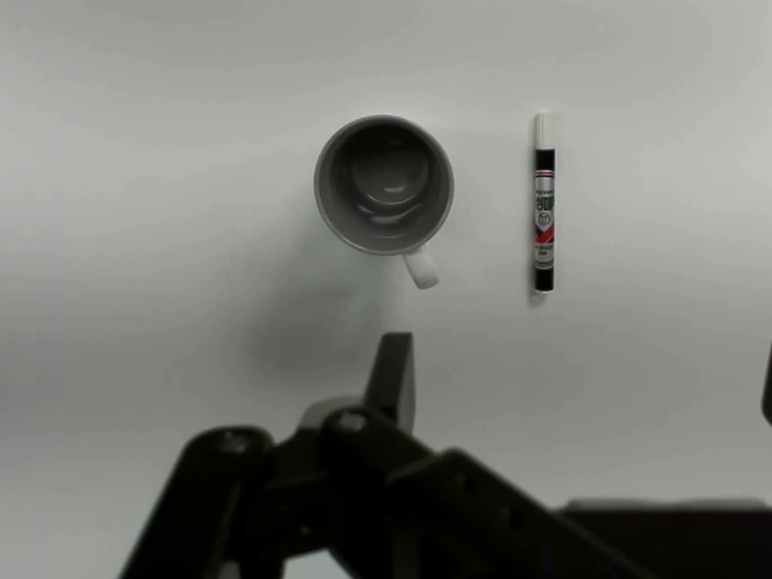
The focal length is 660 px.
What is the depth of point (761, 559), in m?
0.086
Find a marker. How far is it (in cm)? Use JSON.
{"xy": [545, 119], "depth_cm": 51.7}
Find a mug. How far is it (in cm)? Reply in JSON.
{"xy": [385, 184], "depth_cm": 51.9}
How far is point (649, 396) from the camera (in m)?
0.593
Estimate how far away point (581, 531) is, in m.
0.081
